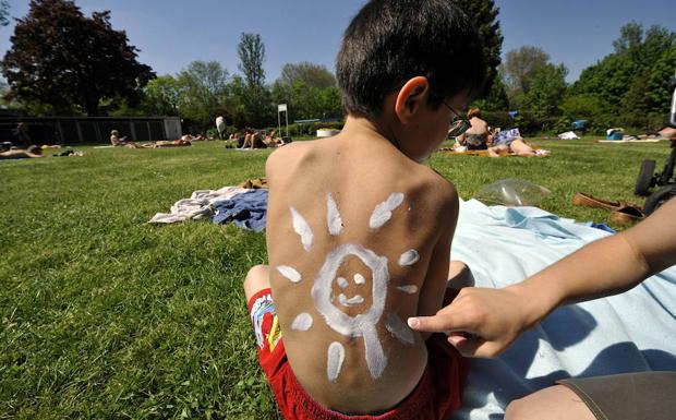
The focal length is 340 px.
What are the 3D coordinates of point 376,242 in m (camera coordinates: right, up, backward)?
(0.12, -0.10, -1.01)

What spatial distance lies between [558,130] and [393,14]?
29.8 m

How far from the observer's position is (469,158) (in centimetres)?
847

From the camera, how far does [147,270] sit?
270 centimetres

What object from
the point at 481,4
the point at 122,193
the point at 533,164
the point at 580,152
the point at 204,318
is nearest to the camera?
the point at 204,318

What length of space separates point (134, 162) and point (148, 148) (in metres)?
7.77

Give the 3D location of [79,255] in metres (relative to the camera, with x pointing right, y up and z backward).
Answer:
(-2.34, -0.41, -3.06)

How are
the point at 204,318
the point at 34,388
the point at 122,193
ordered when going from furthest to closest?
the point at 122,193
the point at 204,318
the point at 34,388

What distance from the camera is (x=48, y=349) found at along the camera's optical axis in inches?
71.4

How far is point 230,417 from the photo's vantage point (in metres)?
1.43

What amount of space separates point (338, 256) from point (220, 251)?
2.25m

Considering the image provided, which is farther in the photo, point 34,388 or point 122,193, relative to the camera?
point 122,193

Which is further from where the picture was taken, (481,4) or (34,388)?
(481,4)

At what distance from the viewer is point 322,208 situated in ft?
3.33

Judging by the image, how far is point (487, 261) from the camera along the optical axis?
2.50 metres

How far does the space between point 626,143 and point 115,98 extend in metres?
46.6

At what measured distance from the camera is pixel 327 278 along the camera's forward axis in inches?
40.9

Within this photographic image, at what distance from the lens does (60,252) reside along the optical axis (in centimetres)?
313

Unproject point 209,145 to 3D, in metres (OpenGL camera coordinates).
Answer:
(-7.84, 3.94, -20.73)

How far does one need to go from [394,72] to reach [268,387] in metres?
1.43

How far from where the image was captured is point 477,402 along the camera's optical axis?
54.9 inches

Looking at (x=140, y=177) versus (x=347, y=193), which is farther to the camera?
(x=140, y=177)

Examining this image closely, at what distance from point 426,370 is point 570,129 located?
30622 millimetres
